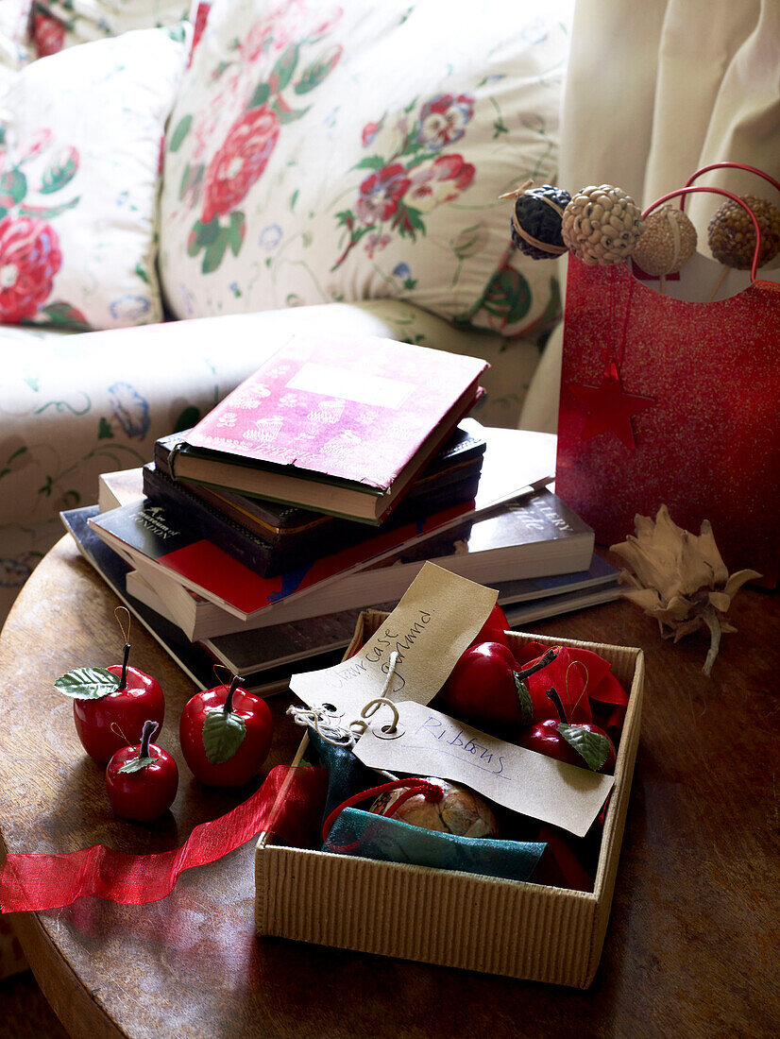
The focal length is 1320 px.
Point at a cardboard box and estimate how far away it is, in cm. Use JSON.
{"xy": [455, 896], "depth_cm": 58.8}
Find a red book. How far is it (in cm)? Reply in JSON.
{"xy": [332, 423], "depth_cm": 79.1}
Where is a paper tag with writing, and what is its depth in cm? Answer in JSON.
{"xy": [487, 768], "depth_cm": 64.1}
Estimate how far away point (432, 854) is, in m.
0.59
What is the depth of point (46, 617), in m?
0.83
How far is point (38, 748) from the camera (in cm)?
71.9
